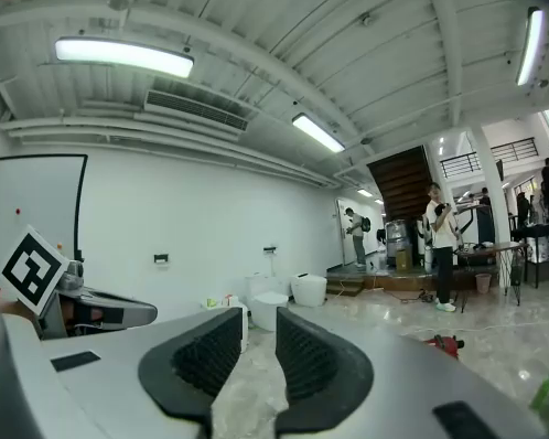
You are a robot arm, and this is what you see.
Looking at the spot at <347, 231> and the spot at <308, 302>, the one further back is the spot at <347, 231>.
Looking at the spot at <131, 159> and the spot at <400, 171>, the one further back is the spot at <400, 171>.
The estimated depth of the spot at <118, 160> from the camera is 1.6 meters.
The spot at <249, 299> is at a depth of 2.3 meters.
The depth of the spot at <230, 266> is 2.5 meters.
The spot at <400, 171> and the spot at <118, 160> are 5.6 meters apart.
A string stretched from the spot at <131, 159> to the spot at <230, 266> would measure 2.1 meters.
